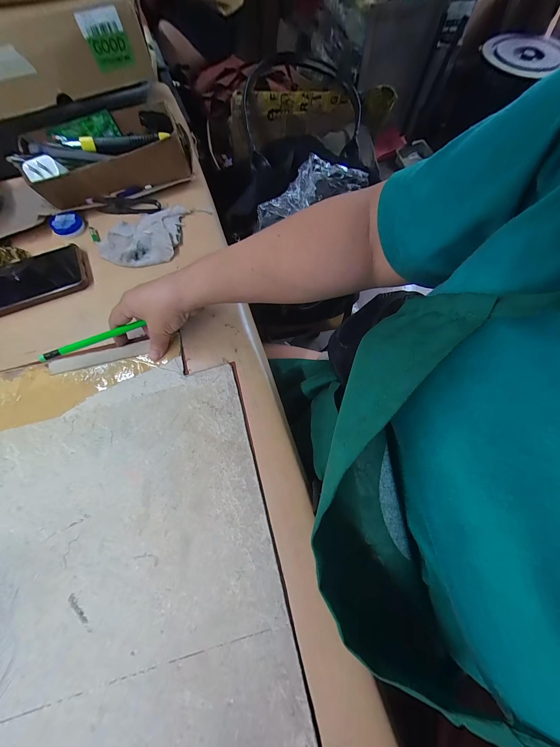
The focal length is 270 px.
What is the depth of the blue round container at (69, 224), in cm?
39.8
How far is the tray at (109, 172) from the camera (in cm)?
40.7
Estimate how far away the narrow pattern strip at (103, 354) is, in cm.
32.3
